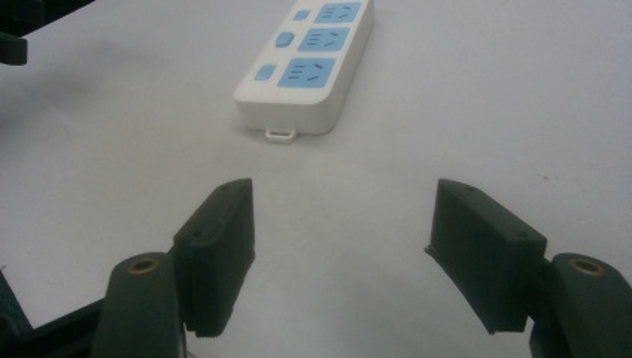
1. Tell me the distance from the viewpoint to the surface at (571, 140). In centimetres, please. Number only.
18.9
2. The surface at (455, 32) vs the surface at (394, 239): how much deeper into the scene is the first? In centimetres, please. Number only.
10.7
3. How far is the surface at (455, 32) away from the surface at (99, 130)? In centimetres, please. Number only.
32.0
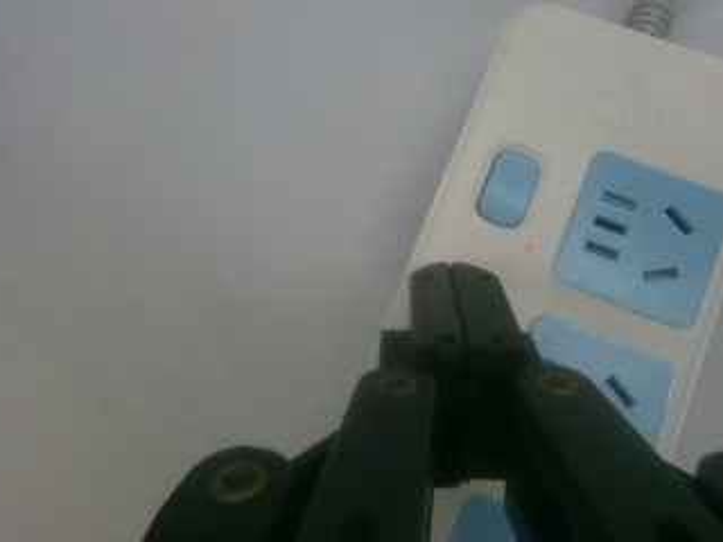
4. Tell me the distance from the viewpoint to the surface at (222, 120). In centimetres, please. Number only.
15.9
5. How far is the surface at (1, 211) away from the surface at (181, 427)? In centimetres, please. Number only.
9.0
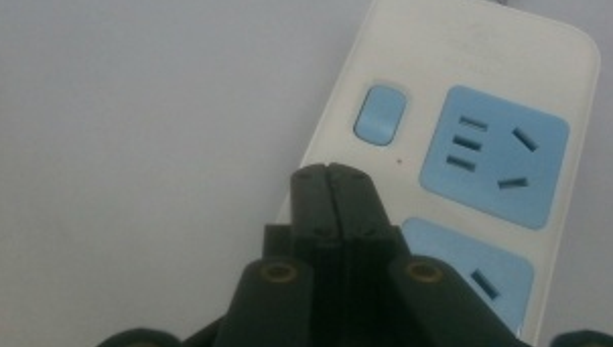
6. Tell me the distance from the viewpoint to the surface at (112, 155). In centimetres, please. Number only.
15.7
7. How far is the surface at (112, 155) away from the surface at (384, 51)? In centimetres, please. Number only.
10.1
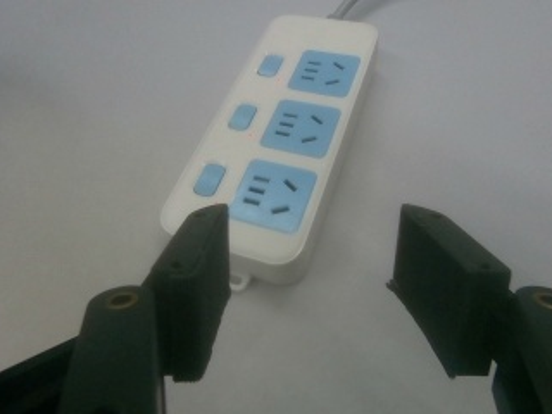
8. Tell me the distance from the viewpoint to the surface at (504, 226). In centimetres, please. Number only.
18.6
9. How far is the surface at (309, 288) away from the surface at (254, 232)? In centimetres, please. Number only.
4.1
